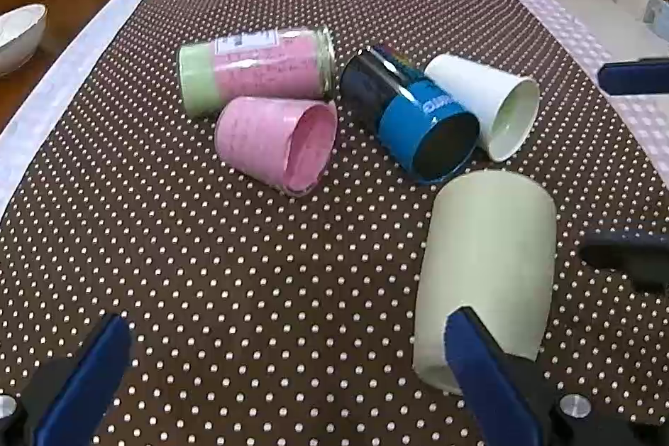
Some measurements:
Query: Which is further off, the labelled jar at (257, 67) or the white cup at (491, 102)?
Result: labelled jar
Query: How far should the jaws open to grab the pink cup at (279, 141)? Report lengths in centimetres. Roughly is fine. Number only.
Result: 6
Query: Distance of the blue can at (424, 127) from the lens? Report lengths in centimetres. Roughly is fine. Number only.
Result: 28
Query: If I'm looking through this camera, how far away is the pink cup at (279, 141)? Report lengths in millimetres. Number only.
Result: 286
